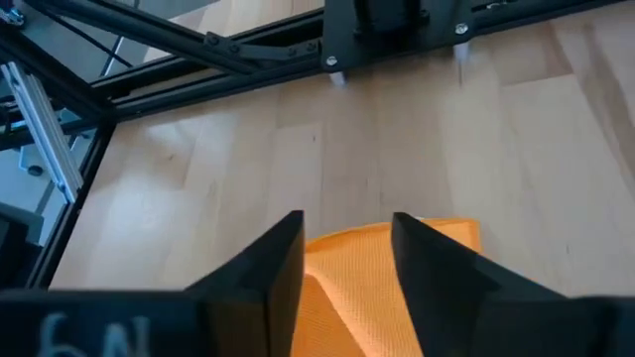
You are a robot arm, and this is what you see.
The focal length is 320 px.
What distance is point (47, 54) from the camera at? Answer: ~341 mm
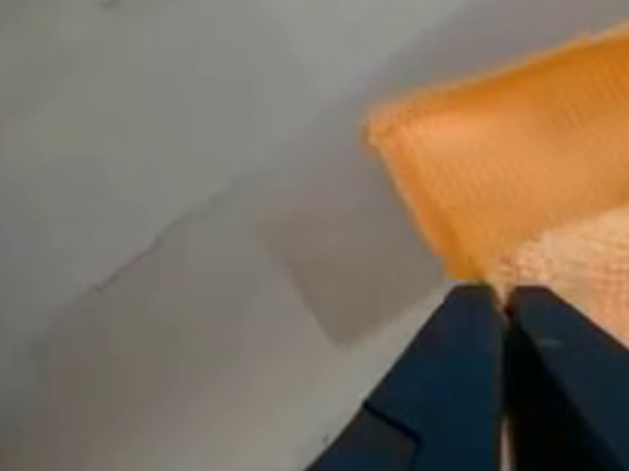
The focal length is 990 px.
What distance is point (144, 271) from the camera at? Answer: ~238 mm
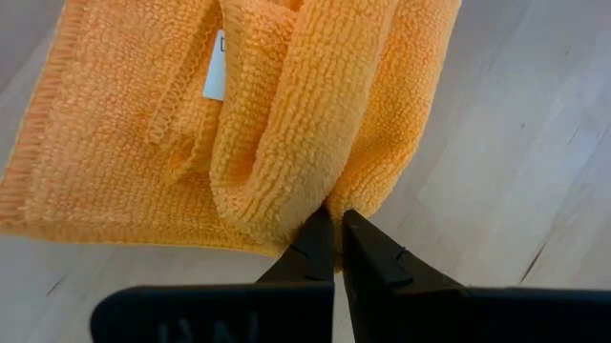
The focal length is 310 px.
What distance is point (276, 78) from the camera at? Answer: ~92 mm
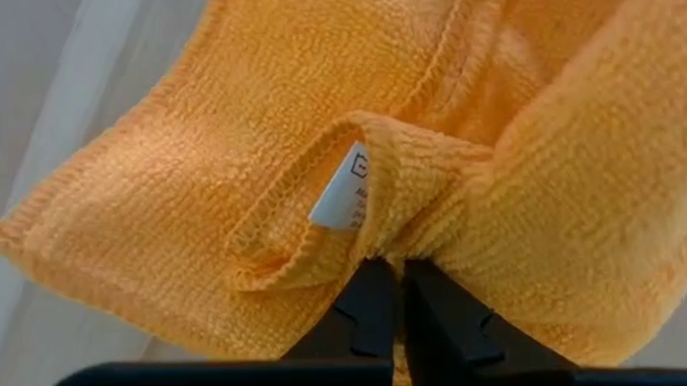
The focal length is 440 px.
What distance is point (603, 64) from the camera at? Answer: ~92 mm
